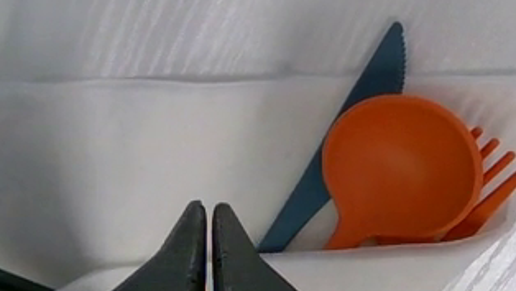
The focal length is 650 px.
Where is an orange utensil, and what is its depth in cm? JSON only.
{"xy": [401, 158], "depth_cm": 17.4}
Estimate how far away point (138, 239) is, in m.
0.21
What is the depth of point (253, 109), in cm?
18.9
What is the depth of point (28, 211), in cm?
21.6
